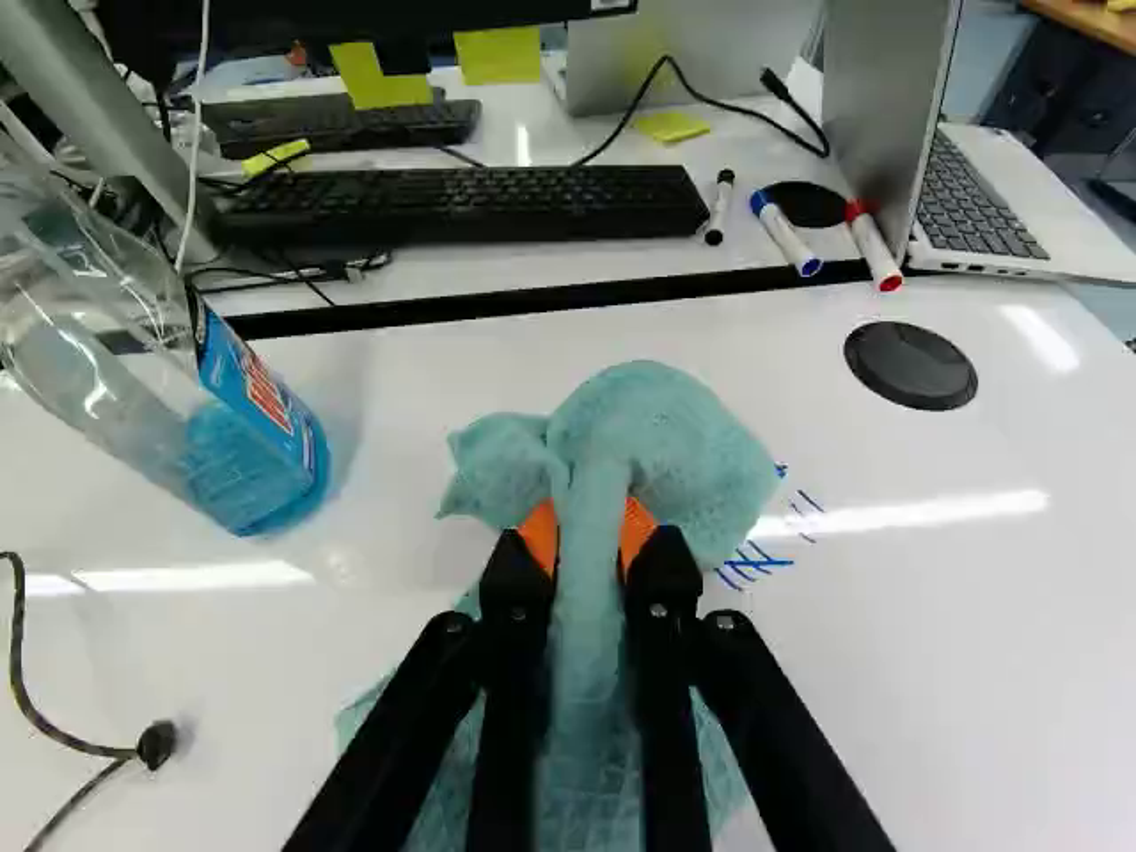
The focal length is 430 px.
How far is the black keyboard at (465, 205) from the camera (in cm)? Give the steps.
Actual size ≈ 43.2 cm
Opposite edges: (225, 212), (701, 200)
Size in the image = √((701 − 225)² + (212 − 200)²) = 476 px
Distance from the camera = focal length × actual size ÷ size in the image = 430 × 43.2 ÷ 476 = 39.0 cm
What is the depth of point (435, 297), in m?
0.358
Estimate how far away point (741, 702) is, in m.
0.111
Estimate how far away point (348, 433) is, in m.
0.286
